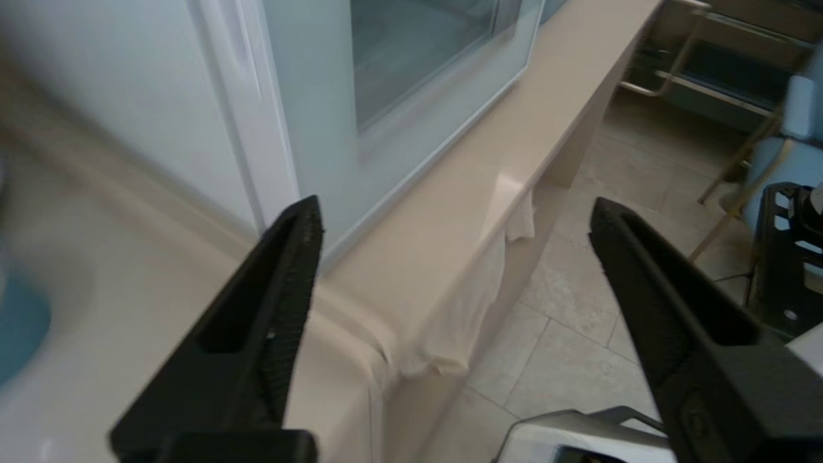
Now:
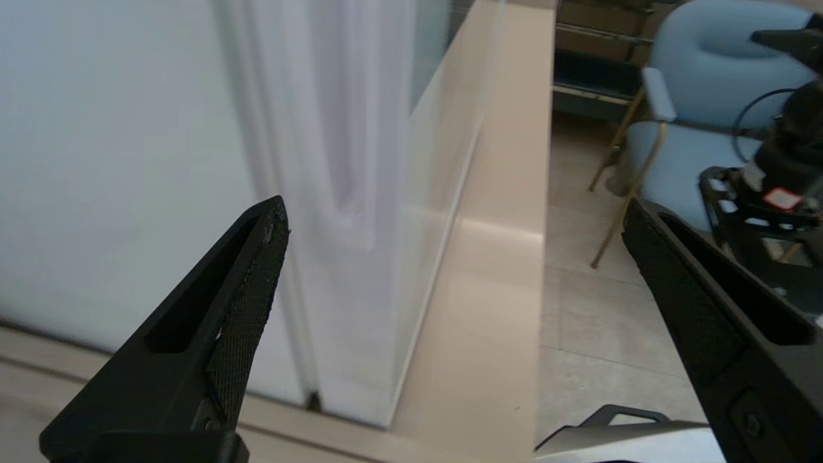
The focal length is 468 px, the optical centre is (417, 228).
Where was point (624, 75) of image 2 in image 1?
[778, 84]
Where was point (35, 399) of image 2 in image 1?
[99, 185]
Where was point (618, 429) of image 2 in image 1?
[626, 431]
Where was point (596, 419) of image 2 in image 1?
[608, 415]
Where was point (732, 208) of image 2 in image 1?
[784, 226]
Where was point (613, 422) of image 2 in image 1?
[624, 423]
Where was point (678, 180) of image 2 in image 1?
hidden
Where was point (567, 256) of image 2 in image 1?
hidden
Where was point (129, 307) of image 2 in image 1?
[156, 130]
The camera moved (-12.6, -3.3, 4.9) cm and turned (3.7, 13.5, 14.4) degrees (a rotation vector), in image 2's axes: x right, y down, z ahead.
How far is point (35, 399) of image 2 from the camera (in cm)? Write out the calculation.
In image 1: (99, 185)
Lens distortion: small
Without the rotation = (99, 185) rotated by (-3.7, -13.5, -14.4) degrees = (-94, 324)
Shift in x = -94 - 35 = -129 px
Pixels from centre = -94 - 417 = -511 px
Depth = (focal length * move right - pixels from centre * move ahead) / shift = (468 * (-12.6) - (-511) * 4.9) / (-129) = (-5896.8 - (-2503.9)) / (-129) = -3392.9 / (-129) = 26.3 cm
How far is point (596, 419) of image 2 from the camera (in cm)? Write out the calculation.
In image 1: (608, 415)
Lens distortion: small
Without the rotation = (608, 415) rotated by (-3.7, -13.5, -14.4) degrees = (534, 397)
Shift in x = 534 - 596 = -62 px
Pixels from centre = 534 - 417 = 117 px
Depth = (focal length * move right - pixels from centre * move ahead) / shift = (468 * (-12.6) - 117 * 4.9) / (-62) = (-5896.8 - 573.3) / (-62) = -6470.1 / (-62) = 104.4 cm
